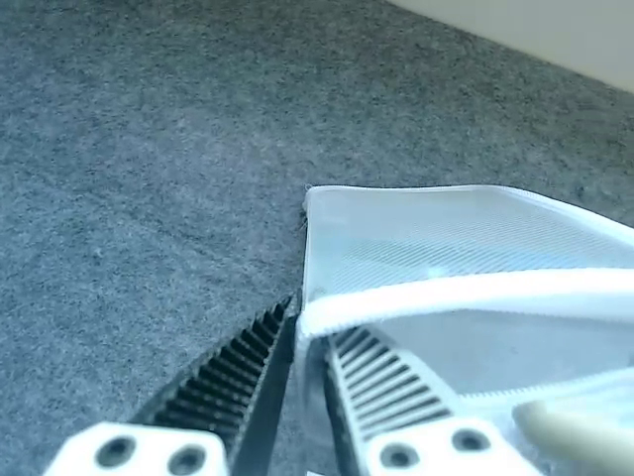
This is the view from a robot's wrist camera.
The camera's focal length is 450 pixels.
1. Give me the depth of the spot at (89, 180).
About 291 mm.
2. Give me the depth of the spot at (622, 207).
About 351 mm.
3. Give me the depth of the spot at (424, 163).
About 342 mm.
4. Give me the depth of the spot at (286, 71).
About 364 mm.
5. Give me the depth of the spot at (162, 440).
About 74 mm.
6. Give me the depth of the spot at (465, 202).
About 316 mm.
